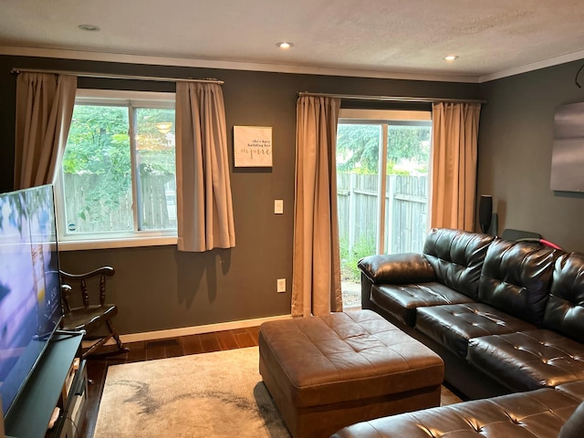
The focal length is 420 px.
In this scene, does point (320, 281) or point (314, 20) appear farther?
point (320, 281)

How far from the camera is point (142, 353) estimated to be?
3344mm

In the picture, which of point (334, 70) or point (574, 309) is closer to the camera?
point (574, 309)

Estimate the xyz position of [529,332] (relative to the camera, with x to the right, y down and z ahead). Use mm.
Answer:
(1420, 679, 2488)

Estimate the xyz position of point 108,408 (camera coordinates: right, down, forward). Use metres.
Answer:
(-1.13, 1.17, 2.57)

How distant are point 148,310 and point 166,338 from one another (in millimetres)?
297

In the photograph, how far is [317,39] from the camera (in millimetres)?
2926

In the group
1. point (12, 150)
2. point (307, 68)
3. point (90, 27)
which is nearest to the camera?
point (90, 27)

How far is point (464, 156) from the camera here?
168 inches

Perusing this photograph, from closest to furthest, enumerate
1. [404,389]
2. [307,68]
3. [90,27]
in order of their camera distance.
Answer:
1. [404,389]
2. [90,27]
3. [307,68]

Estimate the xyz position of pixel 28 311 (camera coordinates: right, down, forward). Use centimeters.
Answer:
(-120, 42, 190)

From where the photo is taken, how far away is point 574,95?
336 centimetres

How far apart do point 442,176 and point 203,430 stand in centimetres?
320

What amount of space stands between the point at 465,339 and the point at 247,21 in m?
2.31

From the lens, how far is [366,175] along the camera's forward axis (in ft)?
14.0

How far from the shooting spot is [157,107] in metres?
3.53

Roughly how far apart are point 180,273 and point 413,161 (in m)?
2.60

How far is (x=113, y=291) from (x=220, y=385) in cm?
133

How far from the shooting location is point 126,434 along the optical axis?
2314 millimetres

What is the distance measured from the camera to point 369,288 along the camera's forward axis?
142 inches

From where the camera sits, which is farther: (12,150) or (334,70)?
(334,70)

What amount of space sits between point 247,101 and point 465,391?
109 inches

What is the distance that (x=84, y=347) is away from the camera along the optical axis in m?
3.35
